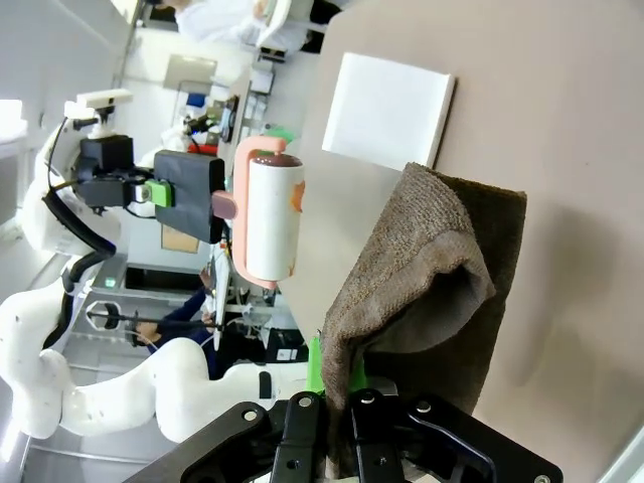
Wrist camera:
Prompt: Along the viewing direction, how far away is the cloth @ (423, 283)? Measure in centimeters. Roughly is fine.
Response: 9 cm

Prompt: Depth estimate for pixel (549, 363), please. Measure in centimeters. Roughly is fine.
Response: 20 cm

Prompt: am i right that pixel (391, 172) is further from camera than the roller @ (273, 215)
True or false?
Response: true

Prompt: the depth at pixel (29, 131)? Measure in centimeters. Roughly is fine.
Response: 228 cm

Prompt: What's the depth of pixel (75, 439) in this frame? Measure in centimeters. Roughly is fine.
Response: 252 cm

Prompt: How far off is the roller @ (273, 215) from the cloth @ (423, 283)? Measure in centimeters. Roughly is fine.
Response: 22 cm

